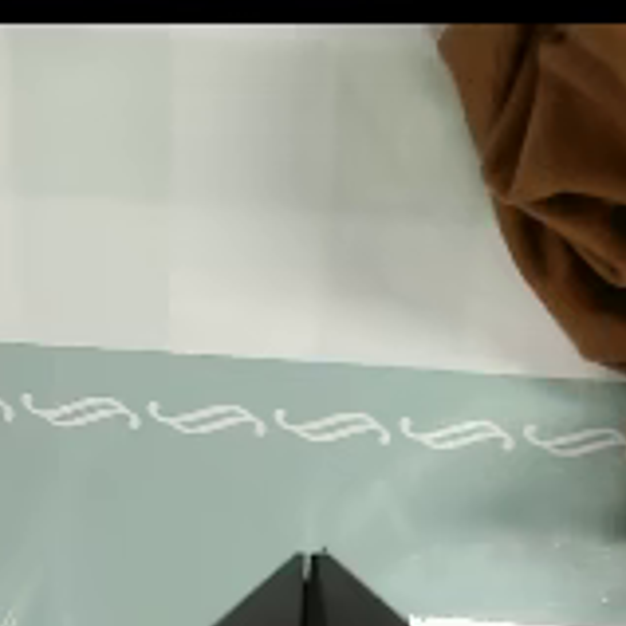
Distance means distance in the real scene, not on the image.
How far off is the point at (112, 206) from the point at (407, 360)? Roughly is fine. Reply in plain English. ~9 cm
how far apart the point at (289, 501) and the point at (246, 277)
Roughly is fine. Reply in plain English. Close to 7 cm.
What is the distance between the camera and the point at (202, 407)? Roughly is fine. Reply in plain English. Depth: 27 cm.
How far apart, point to point, are the point at (549, 364) and the point at (163, 139)? Roughly is fine. Reply in plain English. Roughly 13 cm in a straight line.
How far back from the lens is the point at (112, 206)? Roughly is fine. Reply in plain English. 25 cm or so.
